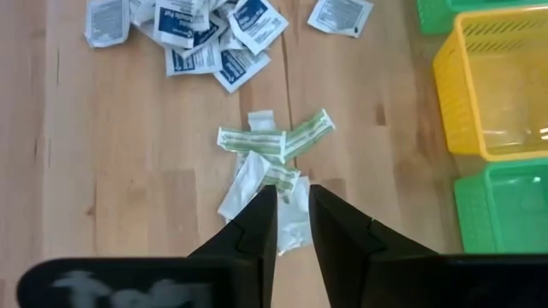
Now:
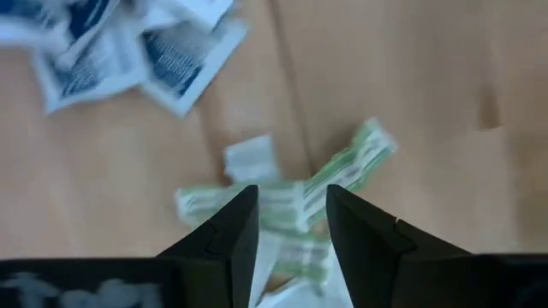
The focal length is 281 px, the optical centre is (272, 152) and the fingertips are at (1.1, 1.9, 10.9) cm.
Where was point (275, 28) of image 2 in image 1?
[284, 62]
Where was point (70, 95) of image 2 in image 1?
[180, 71]
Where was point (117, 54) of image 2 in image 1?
[208, 57]
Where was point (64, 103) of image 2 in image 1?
[175, 74]
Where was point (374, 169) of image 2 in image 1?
[323, 136]
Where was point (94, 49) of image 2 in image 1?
[198, 53]
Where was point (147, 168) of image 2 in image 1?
[205, 115]
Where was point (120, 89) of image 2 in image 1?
[204, 73]
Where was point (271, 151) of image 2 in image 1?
[272, 117]
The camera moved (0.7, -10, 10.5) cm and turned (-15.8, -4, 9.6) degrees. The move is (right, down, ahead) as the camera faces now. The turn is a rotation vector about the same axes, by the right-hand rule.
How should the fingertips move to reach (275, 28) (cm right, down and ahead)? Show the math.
Same point in image 1: (284, 62)
Lens distortion: small
Corrected for the turn = (284, 62) rotated by (15.8, 4, -9.6) degrees = (282, -37)
Disparity in y = -37 − 28 = -65 px
Pixels from centre = -37 − 152 = -189 px
Depth = (focal length × move down − pixels from centre × move ahead) / disparity = (281 × (-10) − (-189) × 10.5) / (-65) = (-2810 − (-1984.5)) / (-65) = -825.5 / (-65) = 12.7 cm
Right of the camera = (x − centre x) × depth / focal length = (275 − 272) × 12.7 / 281 = 0.1 cm
Down from the camera = (y − centre y) × depth / focal length = (28 − 152) × 12.7 / 281 = -5.6 cm
From the fingertips = (right, down, depth) − fingertips = (0.1, -5.6, 12.7) − (1.1, 1.9, 10.9) = (-1.0, -7.5, 1.8) cm
Between the fingers? no
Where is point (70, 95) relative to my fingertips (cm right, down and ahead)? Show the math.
Same point in image 1: (180, 71)
Lens distortion: small
Corrected for the turn = (180, 71) rotated by (15.8, 4, -9.6) degrees = (172, -2)
Disparity in x = 172 − 70 = 102 px
Pixels from centre = 172 − 272 = -100 px
Depth = (focal length × move right − pixels from centre × move ahead) / disparity = (281 × 0.7 − (-100) × 10.5) / 102 = (196.7 − (-1050)) / 102 = 1246.7 / 102 = 12.2 cm
Right of the camera ≈ -8.9 cm
Down from the camera ≈ -2.5 cm
From the fingertips = (right, down, depth) − fingertips = (-8.9, -2.5, 12.2) − (1.1, 1.9, 10.9) = (-10.0, -4.4, 1.3) cm
Between the fingers? no
